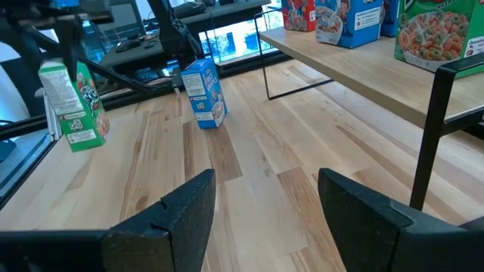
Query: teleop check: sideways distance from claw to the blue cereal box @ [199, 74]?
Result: left by 9.7 cm
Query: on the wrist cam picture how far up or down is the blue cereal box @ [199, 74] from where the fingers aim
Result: up by 0.5 cm
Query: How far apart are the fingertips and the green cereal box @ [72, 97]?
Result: roughly 34.5 cm
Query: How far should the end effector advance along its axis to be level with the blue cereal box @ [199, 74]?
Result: roughly 35.5 cm
